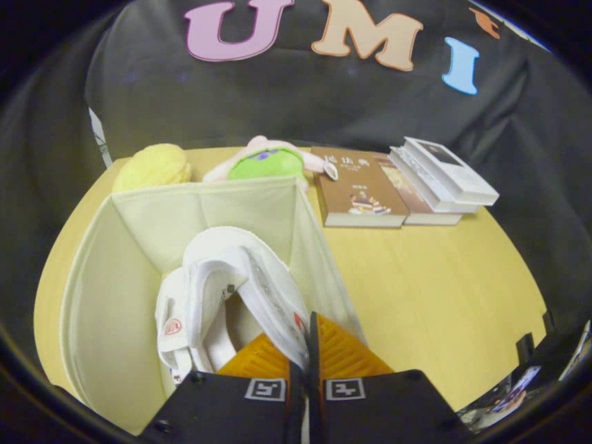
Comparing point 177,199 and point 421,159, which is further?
point 421,159

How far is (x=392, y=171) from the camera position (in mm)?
538

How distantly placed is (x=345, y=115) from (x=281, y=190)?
2.191 ft

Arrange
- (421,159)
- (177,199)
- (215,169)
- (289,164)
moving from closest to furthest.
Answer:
(177,199) < (289,164) < (215,169) < (421,159)

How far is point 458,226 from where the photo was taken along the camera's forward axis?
45.4 cm

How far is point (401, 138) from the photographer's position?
0.761m

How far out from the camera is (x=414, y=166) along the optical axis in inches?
20.03

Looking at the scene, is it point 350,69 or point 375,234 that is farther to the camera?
point 350,69

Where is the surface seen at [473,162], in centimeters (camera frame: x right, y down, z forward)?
(84.1, -34.6, 79.5)

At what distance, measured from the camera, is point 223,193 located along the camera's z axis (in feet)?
0.643

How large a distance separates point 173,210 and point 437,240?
1.573 ft

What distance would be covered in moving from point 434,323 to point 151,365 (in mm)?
402

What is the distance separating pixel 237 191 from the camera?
0.198 metres

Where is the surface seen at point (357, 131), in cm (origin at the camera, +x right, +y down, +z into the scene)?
(22.3, -38.8, 75.7)

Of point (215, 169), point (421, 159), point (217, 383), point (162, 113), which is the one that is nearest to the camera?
point (217, 383)

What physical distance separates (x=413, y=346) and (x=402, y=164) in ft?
1.652

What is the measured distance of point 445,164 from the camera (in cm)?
47.4

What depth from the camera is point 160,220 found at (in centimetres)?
20.5

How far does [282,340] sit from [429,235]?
440 millimetres

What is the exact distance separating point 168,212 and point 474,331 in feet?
1.628

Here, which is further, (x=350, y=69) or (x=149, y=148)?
(x=350, y=69)

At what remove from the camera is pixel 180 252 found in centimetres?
24.5

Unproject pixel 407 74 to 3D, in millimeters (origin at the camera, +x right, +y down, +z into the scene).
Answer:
(377, -603, 550)
